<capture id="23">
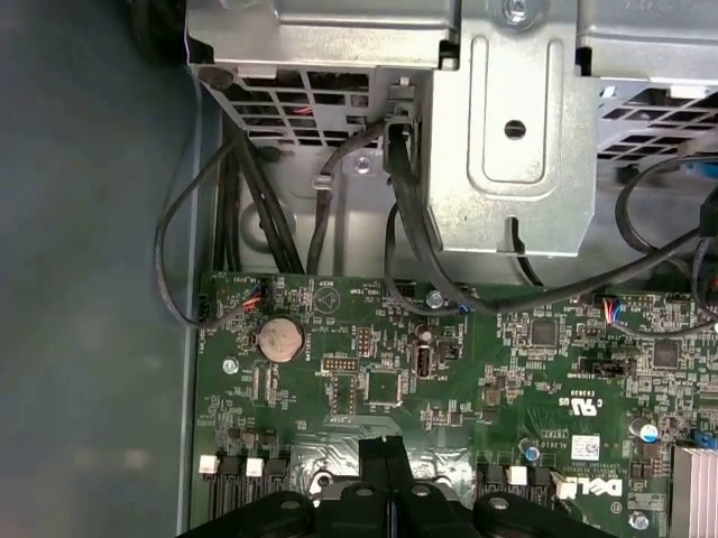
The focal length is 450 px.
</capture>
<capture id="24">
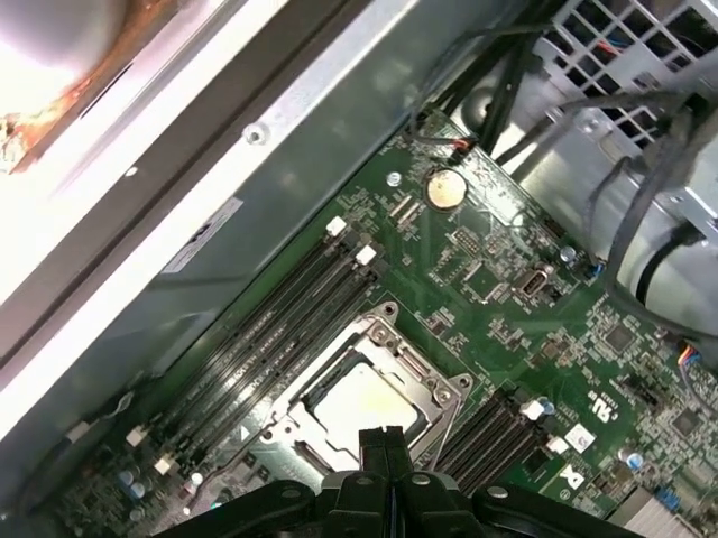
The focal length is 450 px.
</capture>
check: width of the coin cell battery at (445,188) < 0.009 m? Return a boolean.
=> false
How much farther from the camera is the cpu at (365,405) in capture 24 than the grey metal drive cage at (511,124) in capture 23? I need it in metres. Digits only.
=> 0.101
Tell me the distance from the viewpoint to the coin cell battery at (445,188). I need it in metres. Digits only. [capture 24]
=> 0.231
